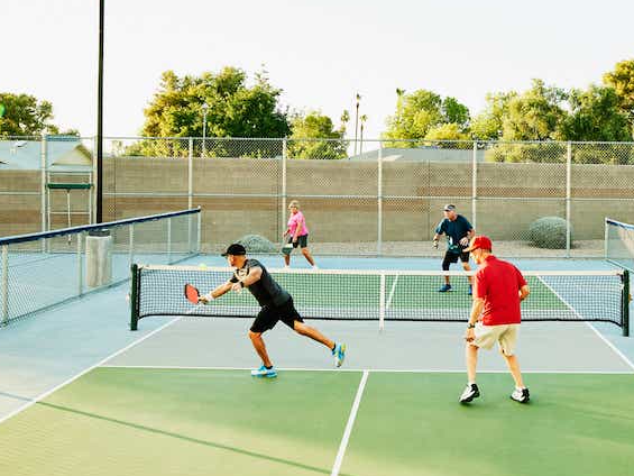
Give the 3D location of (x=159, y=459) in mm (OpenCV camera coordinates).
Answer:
(-1288, 1866, 7366)

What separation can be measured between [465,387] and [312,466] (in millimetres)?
2960

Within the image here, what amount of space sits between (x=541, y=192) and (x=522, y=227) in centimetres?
152

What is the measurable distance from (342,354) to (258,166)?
1721 centimetres

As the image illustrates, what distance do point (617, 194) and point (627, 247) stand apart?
16.5ft

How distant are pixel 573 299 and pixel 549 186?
12293mm

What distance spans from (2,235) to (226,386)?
66.9 feet

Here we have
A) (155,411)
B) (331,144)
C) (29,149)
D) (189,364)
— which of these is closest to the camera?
(155,411)

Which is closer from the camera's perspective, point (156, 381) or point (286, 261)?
point (156, 381)

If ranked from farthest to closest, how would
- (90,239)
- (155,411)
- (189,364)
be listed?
(90,239) > (189,364) > (155,411)

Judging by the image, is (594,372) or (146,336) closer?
(594,372)

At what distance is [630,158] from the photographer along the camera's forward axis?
91.1ft

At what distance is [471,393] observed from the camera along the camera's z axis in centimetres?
877

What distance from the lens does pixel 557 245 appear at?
83.4 ft

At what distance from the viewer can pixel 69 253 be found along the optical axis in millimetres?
25032

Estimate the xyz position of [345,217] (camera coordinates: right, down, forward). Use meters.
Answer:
(0.98, -0.69, 27.03)

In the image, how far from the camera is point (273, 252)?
24818 mm

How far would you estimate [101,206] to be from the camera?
1741 centimetres

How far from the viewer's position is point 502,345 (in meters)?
8.81

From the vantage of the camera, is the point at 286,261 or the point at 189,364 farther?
the point at 286,261

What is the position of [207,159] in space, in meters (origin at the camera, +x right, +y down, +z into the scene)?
(-3.36, -2.49, 26.96)

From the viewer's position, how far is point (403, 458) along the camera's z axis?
7.18 meters

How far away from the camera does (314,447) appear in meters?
7.54
